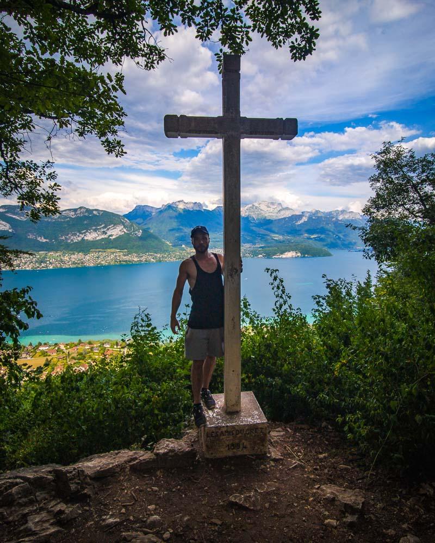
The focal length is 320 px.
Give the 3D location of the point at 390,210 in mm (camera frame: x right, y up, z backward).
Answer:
(8015, 2831, -14734)

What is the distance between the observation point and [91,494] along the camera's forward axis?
2834 mm

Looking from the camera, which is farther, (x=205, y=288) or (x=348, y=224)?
(x=348, y=224)

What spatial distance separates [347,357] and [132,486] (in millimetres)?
2510

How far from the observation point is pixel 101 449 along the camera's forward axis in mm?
4180

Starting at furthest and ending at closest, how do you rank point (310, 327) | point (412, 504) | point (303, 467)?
point (310, 327) → point (303, 467) → point (412, 504)

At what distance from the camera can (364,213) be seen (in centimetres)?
1497

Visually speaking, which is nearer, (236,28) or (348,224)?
(236,28)

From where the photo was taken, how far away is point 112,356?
273 inches

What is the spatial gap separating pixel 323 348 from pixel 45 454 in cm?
403

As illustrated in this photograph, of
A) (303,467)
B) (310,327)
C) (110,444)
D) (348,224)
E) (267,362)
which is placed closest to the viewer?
(303,467)

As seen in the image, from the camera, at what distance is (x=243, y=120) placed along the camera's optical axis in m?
3.57

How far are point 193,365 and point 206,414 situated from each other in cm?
56

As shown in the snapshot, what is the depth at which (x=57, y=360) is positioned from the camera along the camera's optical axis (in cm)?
770

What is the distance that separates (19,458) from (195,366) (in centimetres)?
289

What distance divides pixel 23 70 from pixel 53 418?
4.19 meters

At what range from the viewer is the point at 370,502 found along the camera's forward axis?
2.61 m

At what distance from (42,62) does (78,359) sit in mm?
8851

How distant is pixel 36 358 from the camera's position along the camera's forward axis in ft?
87.1

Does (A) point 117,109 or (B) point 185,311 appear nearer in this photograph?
(A) point 117,109

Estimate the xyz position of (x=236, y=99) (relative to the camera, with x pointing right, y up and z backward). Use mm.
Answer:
(216, 1921, -3555)

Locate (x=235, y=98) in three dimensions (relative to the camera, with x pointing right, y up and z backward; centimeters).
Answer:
(20, 193, -354)

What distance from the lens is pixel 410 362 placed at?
2.65 metres
